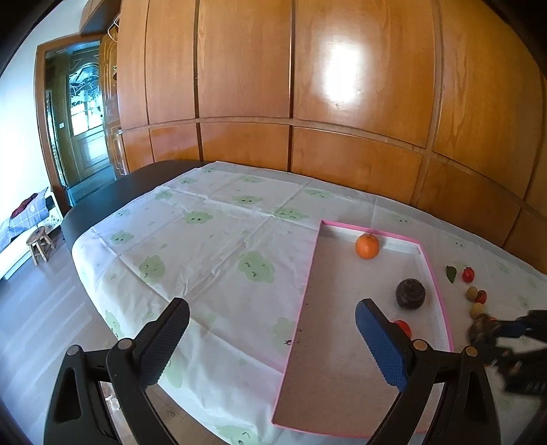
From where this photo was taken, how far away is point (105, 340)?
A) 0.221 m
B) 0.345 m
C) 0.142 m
A
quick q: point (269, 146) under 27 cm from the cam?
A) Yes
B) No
B
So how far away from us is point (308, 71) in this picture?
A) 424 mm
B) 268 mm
A
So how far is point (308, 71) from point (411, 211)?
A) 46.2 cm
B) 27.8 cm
A
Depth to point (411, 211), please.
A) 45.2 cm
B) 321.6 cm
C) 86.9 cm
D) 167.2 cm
A
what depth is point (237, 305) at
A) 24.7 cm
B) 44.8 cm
A
